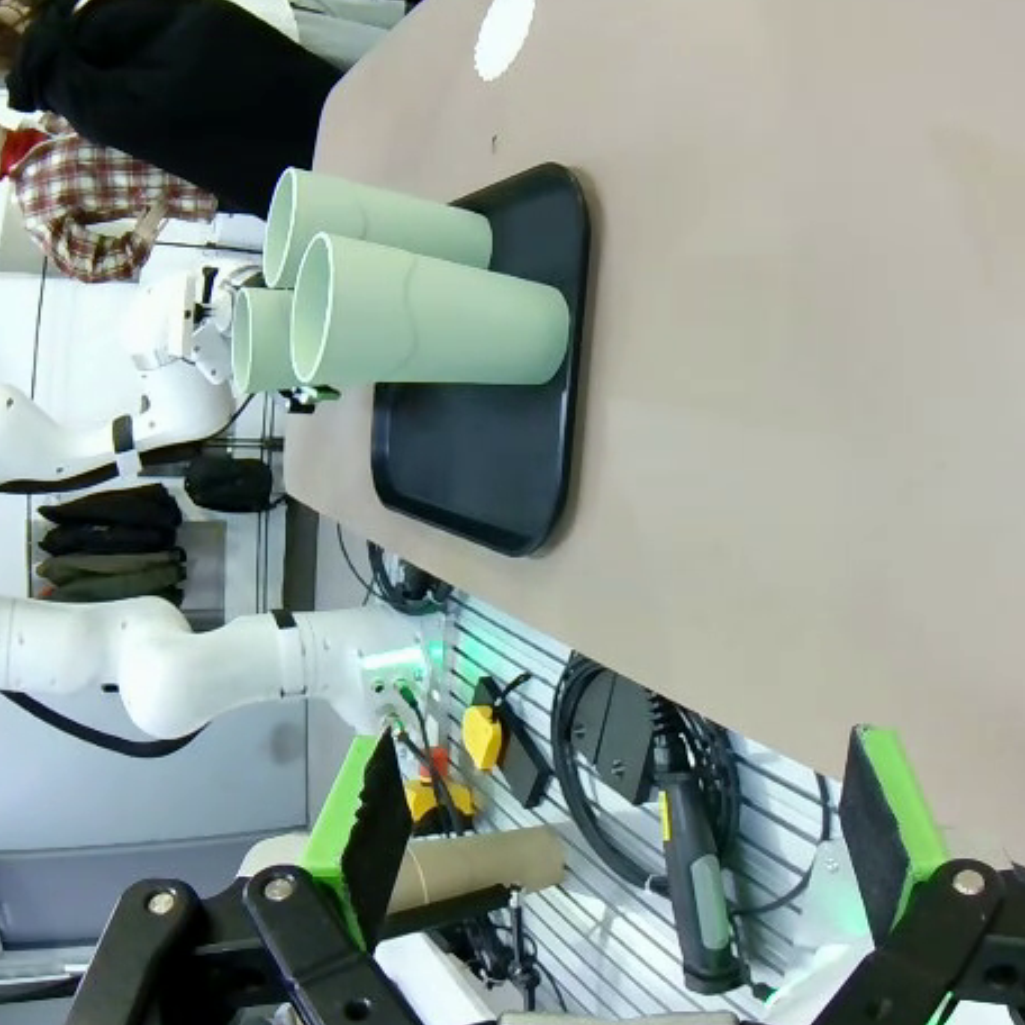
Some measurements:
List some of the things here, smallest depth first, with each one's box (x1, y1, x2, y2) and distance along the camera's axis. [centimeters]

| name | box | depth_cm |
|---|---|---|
| light green cup | [290, 234, 569, 387] | 41.4 |
| light green cup | [263, 169, 492, 288] | 48.2 |
| black handheld tool | [650, 695, 744, 996] | 56.1 |
| light green cup | [232, 288, 299, 393] | 59.4 |
| black tray | [371, 164, 591, 557] | 59.6 |
| cardboard tube | [389, 827, 564, 913] | 76.7 |
| yellow plastic part | [463, 706, 504, 771] | 85.3 |
| yellow plastic part | [405, 780, 477, 823] | 92.8 |

